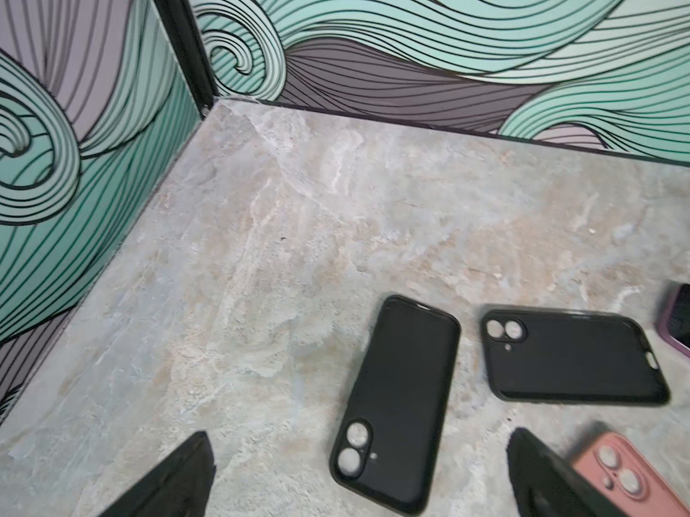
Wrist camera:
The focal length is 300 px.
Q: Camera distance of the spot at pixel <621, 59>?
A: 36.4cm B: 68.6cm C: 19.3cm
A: A
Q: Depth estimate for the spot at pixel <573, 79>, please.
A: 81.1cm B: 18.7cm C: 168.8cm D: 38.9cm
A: D
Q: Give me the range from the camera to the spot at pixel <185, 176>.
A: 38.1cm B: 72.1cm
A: A
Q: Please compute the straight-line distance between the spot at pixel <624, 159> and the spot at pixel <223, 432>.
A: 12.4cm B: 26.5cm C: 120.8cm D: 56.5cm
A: D
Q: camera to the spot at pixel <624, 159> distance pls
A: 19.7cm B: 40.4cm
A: B
